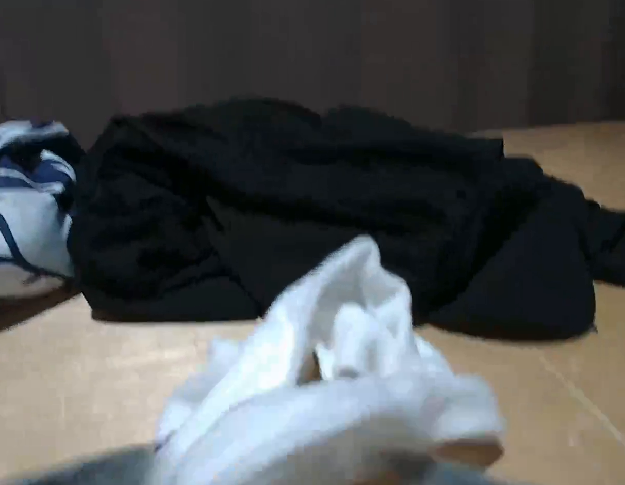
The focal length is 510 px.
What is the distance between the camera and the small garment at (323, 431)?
It's 9.4 centimetres away.
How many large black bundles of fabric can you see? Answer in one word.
One
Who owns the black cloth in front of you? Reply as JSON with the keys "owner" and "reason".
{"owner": null, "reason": "I can't tell who owns the black cloth from a photo."}
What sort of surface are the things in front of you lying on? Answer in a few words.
A light brown, wood-like surface
